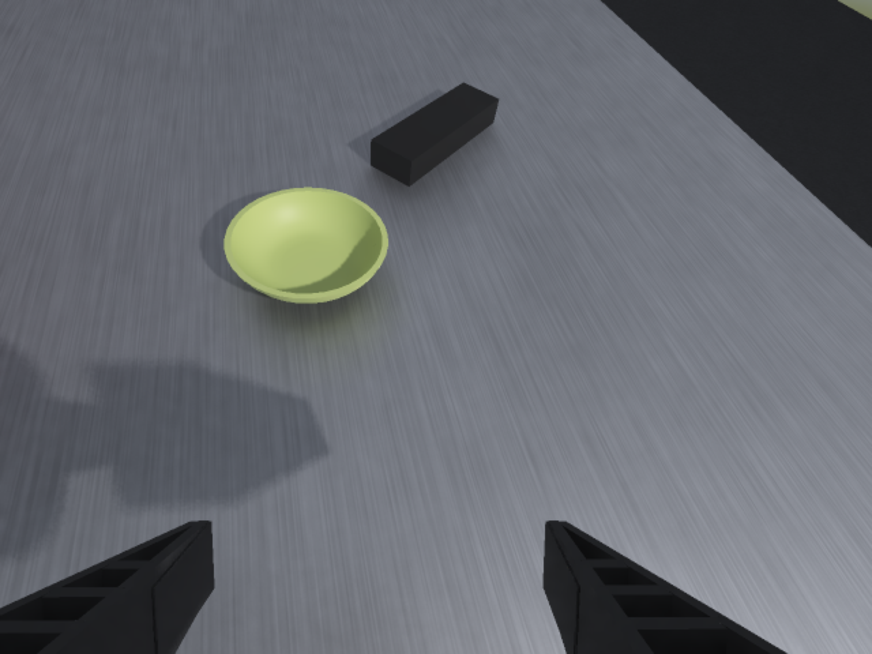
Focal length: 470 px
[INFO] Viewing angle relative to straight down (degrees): 37 deg
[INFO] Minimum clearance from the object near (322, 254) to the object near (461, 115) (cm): 5 centimeters
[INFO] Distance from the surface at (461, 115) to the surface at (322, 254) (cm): 15 centimeters
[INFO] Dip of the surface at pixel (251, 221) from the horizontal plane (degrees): 62 deg
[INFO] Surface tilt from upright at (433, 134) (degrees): 89 deg
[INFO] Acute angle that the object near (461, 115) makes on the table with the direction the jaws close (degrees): 55 deg
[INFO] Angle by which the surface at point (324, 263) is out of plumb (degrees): 90 deg
